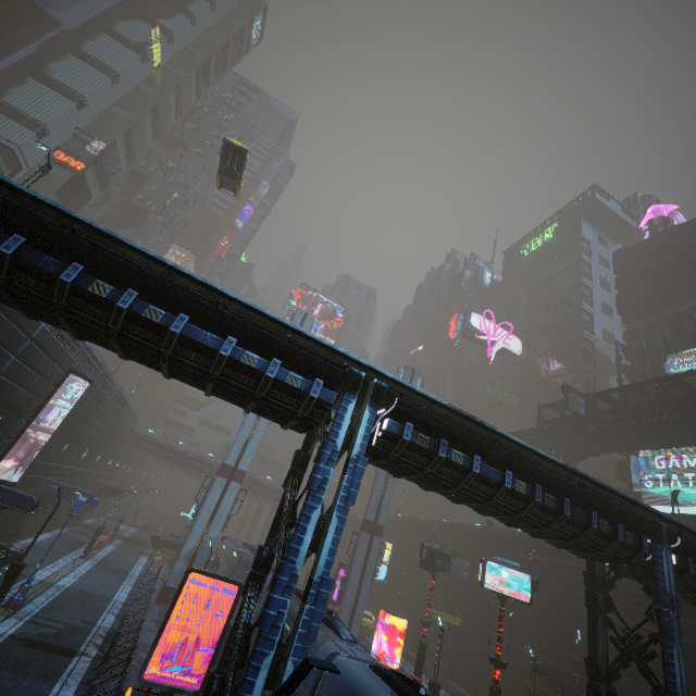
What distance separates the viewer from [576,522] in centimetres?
1249

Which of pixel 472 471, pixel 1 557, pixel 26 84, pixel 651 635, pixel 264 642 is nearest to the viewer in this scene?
pixel 264 642

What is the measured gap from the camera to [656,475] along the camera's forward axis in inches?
1371

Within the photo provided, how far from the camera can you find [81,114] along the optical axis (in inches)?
1545

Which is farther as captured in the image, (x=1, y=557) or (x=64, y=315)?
(x=1, y=557)

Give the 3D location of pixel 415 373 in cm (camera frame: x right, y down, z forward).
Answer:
(795, 299, 4072)

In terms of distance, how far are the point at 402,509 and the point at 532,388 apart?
1559 inches

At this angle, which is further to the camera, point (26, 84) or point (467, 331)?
point (467, 331)

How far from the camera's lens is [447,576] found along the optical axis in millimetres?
39219

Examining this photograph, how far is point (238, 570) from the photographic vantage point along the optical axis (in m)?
23.5

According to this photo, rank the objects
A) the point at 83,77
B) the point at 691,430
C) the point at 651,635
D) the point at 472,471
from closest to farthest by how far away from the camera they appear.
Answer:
the point at 472,471 < the point at 651,635 < the point at 691,430 < the point at 83,77

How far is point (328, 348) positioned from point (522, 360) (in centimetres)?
6606

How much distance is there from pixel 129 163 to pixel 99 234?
5005cm

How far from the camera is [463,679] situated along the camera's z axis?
3203 centimetres

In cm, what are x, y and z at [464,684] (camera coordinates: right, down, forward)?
(1065, 3066, 3170)

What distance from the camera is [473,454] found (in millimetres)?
11602

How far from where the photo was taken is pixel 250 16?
59.4 metres

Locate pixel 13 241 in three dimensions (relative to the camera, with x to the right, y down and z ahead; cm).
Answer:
(-782, -248, 814)

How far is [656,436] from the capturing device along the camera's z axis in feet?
97.0

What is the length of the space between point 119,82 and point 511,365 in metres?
75.0

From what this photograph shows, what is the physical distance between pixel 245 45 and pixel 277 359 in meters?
78.1

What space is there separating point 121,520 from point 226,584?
23.3 m

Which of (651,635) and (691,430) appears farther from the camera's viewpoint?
(691,430)
